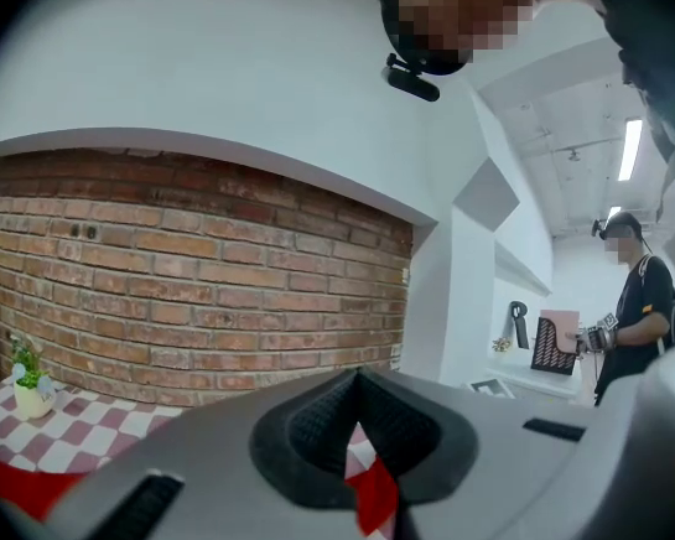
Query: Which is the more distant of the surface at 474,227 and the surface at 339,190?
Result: Between the surface at 474,227 and the surface at 339,190, the greater distance from the camera belongs to the surface at 474,227.
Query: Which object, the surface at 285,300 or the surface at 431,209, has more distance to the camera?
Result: Between the surface at 285,300 and the surface at 431,209, the greater distance from the camera belongs to the surface at 431,209.
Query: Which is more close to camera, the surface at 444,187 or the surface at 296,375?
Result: Comparing how far the surface at 444,187 and the surface at 296,375 are from the camera, the nearer is the surface at 296,375.
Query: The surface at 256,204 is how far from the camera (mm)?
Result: In this image, the depth of the surface at 256,204 is roughly 495mm.
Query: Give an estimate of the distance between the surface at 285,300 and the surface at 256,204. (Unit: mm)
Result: The distance separating the surface at 285,300 and the surface at 256,204 is roughly 279mm.
